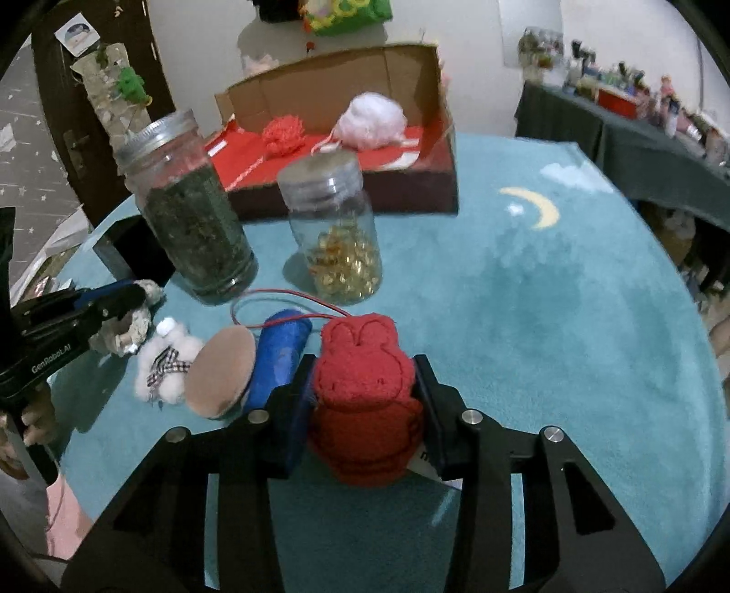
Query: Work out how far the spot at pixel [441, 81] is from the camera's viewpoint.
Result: It's roughly 28.6 cm from the lens.
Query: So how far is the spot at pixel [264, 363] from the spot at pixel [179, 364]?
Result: I get 6.1 cm.
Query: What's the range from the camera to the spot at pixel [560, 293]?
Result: It's 14.0 cm away.
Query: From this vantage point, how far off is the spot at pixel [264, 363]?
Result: That's 12.6 cm.
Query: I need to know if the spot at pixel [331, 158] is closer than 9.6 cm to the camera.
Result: no
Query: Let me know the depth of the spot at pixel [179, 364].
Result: Its depth is about 13.5 cm.
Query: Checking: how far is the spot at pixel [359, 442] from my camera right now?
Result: 8.0 cm or so.
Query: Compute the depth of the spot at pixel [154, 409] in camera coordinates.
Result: Maybe 12.8 cm.
